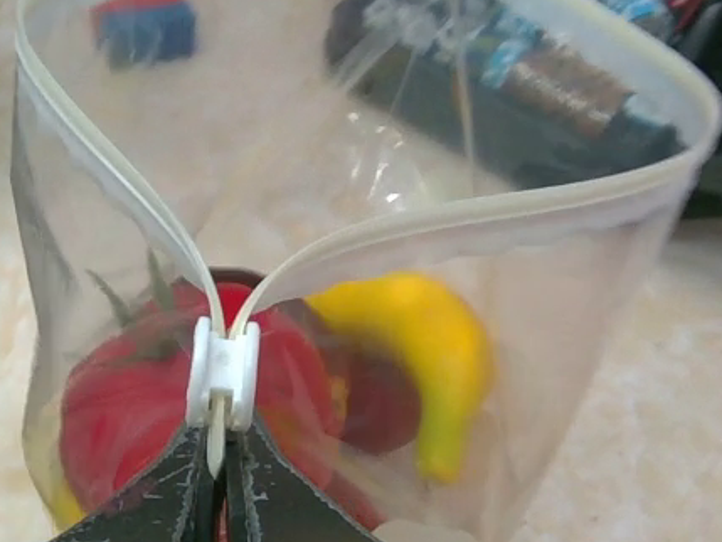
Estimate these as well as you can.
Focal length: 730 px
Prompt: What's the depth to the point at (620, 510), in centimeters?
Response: 38.9 cm

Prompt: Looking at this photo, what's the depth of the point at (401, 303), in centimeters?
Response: 18.6 cm

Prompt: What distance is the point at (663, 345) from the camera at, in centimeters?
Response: 46.4 cm

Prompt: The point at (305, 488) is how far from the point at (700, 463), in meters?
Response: 0.383 m

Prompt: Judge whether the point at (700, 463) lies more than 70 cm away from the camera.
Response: no

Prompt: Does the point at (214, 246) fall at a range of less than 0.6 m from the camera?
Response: yes

